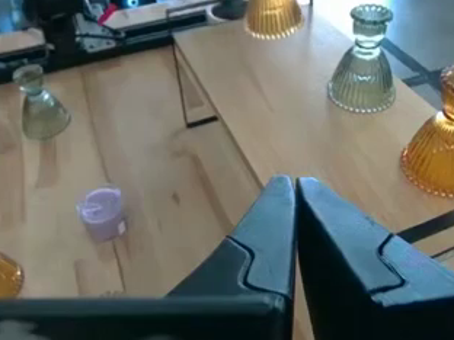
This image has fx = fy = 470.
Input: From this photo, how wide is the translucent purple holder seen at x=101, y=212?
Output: Just about 4.3 cm.
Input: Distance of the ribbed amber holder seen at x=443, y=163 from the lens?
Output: Looks like 36.6 cm.
